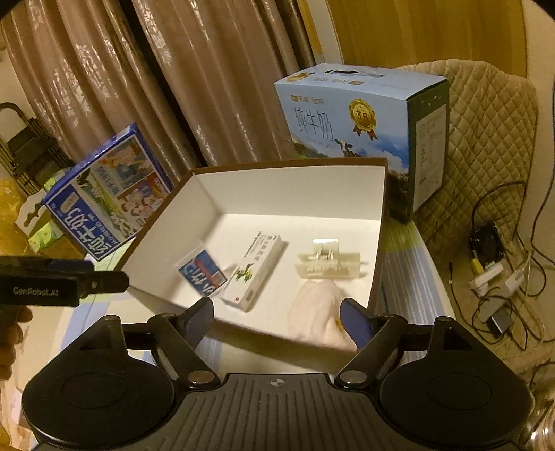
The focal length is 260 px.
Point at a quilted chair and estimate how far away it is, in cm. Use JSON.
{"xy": [485, 139], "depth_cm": 41.3}
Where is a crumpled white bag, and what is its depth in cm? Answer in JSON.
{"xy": [315, 316], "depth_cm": 28.5}
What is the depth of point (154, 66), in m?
1.079
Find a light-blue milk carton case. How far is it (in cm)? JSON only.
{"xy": [346, 115], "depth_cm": 32.7}
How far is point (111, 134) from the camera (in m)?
1.348
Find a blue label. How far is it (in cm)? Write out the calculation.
Position in the image: (203, 269)
Opposite edges: (190, 284), (216, 264)
Size in pixels = √((216 - 190)² + (284 - 264)²) = 33 px
Real size ≈ 4.8 cm
Distance = focal length · real size / size in pixels = 260 · 4.8 / 33 = 37.8 cm
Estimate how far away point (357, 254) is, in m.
0.329
